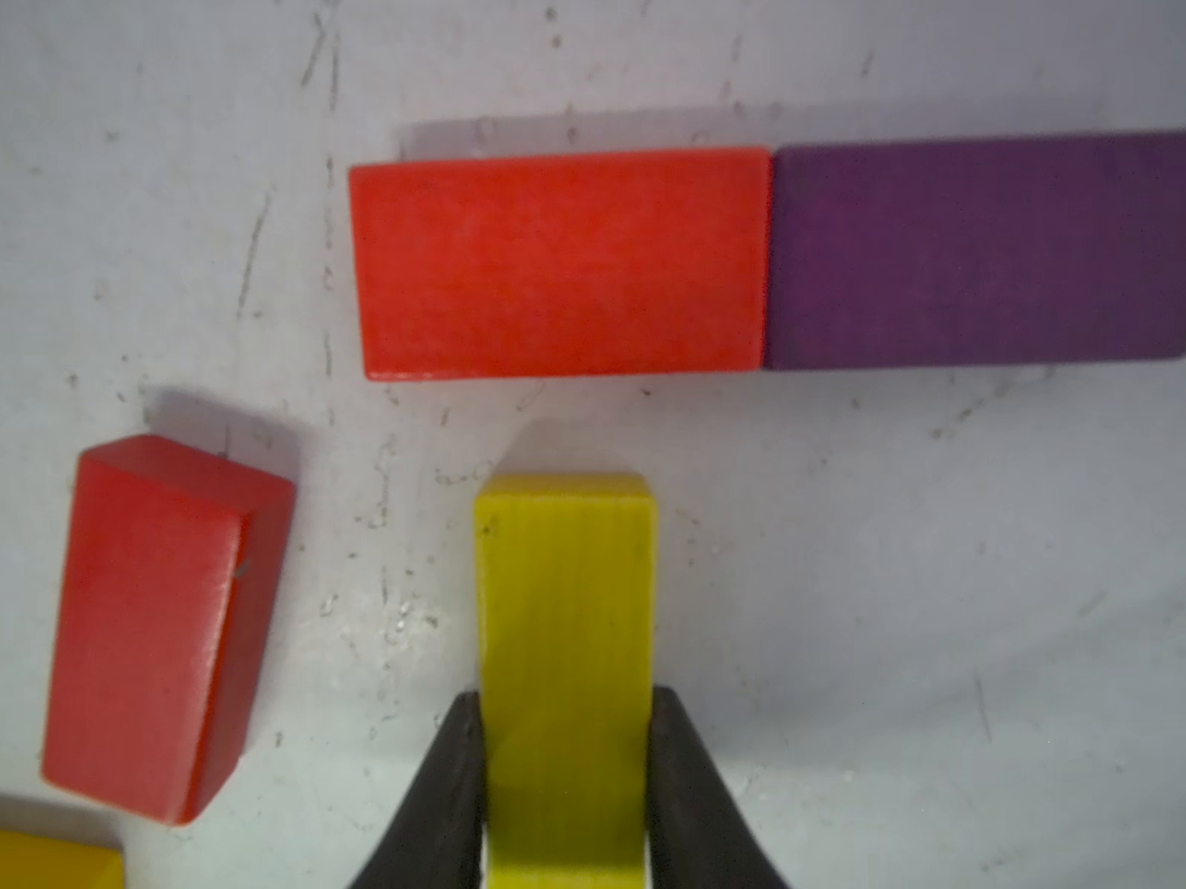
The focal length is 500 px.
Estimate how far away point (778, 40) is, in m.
0.078
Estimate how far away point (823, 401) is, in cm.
8.8
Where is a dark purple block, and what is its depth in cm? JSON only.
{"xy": [983, 251], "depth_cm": 6.9}
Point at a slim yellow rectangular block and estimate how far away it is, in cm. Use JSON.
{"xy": [562, 585], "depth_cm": 7.9}
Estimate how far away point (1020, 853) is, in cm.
10.3
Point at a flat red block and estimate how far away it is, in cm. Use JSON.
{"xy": [560, 266], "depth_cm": 7.1}
